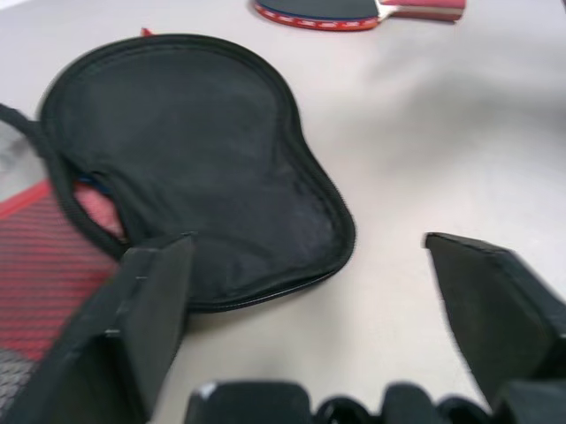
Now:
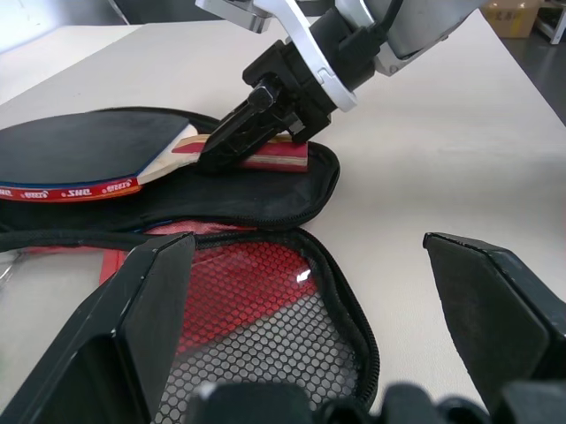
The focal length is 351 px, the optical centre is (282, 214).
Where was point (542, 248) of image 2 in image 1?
[540, 187]
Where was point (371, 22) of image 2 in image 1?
out of view
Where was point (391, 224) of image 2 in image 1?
[422, 144]
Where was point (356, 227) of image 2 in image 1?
[394, 140]
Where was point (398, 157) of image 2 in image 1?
[441, 99]
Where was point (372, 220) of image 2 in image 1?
[408, 138]
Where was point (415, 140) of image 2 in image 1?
[460, 89]
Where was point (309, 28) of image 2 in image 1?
out of view
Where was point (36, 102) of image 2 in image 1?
out of view
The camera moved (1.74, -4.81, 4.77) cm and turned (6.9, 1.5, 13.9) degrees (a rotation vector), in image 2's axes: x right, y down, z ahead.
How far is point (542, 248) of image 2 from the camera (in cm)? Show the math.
Match in image 1: (540, 187)
Lens distortion: too large to triangulate
Depth ≈ 18.4 cm
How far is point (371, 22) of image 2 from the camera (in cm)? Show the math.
Match in image 1: out of view, so can't triangulate
Depth ≈ 17.6 cm
